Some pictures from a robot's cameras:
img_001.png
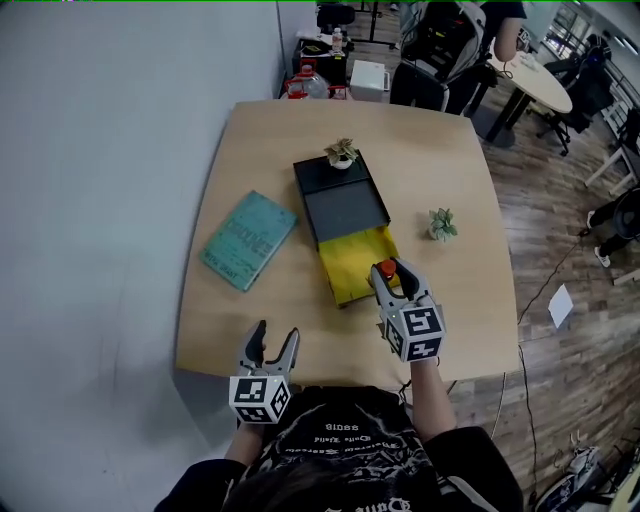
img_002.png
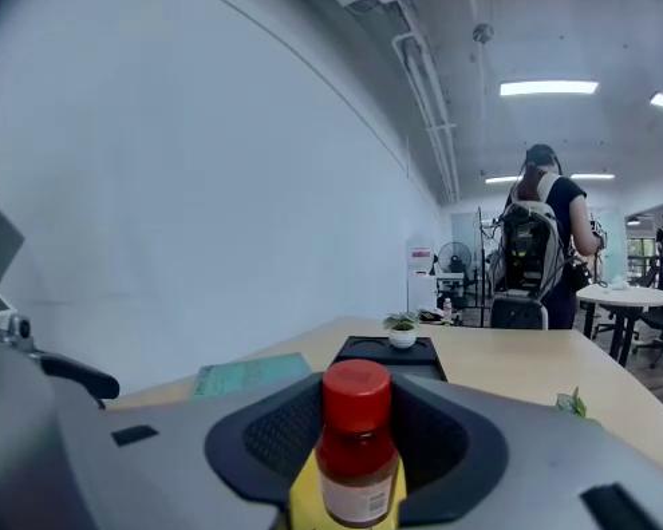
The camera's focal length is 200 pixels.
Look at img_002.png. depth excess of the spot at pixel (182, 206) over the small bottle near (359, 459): 423 mm
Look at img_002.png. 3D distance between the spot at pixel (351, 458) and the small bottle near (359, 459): 4 mm
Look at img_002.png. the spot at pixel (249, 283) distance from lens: 667 mm
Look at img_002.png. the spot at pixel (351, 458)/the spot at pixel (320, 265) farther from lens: The spot at pixel (320, 265)
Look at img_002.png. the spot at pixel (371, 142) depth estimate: 1588 mm
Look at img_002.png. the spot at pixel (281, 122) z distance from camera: 802 mm
